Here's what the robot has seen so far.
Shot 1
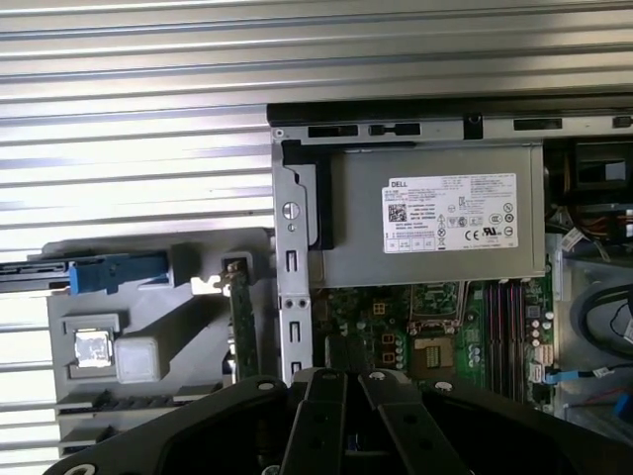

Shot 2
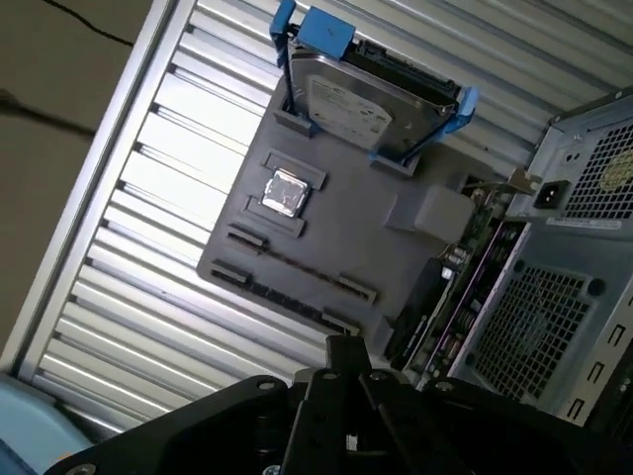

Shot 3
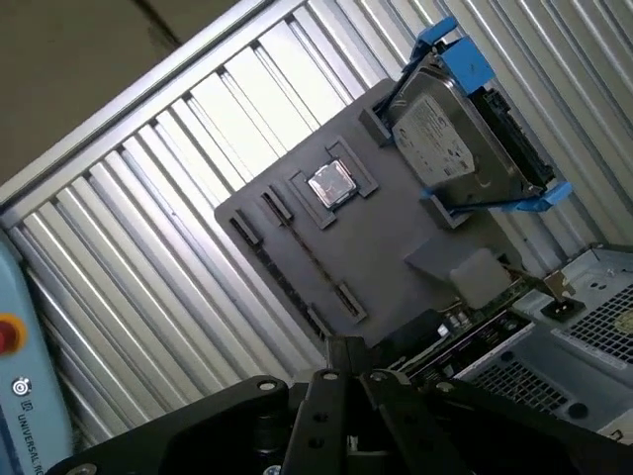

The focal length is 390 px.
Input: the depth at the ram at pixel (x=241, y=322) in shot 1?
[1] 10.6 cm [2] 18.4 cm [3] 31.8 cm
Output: [3]
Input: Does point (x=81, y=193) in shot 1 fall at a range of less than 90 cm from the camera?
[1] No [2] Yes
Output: [2]
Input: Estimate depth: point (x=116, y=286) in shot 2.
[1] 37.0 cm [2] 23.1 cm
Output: [1]
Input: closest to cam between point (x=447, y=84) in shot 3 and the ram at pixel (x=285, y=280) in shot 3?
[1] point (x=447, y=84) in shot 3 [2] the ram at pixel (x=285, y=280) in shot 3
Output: [1]
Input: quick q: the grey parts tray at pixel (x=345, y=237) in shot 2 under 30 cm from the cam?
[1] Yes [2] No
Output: [2]
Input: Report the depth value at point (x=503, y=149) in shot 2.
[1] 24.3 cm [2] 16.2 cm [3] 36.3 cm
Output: [3]
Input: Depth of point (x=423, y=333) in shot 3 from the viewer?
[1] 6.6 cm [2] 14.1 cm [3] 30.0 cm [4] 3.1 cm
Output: [3]
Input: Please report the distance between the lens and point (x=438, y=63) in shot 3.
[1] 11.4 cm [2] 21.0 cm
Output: [2]
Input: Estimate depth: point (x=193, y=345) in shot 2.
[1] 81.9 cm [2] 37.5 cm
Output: [2]
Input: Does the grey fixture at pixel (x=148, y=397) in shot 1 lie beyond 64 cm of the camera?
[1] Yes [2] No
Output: [2]
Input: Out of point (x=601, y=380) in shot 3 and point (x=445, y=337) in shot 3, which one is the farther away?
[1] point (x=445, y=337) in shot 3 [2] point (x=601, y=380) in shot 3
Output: [1]
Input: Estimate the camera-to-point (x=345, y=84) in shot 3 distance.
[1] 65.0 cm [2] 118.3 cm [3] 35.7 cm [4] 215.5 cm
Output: [3]
